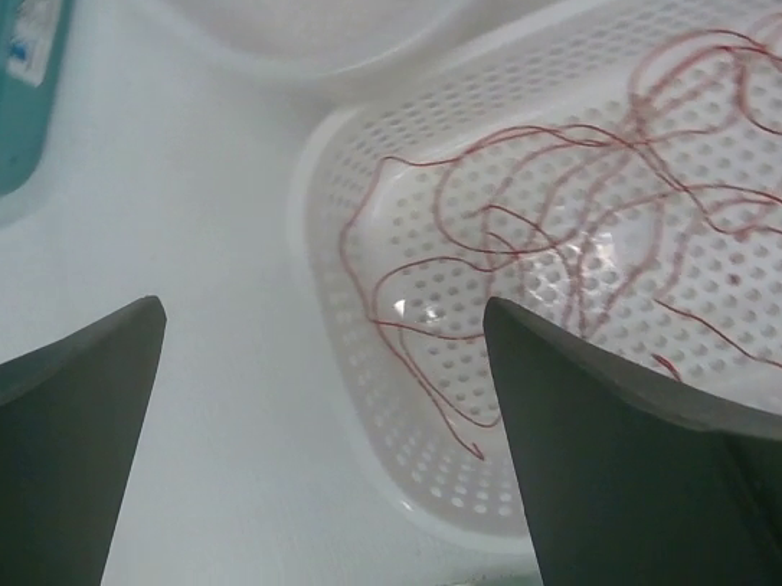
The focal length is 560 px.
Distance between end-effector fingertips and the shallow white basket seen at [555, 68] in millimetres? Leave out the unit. 241
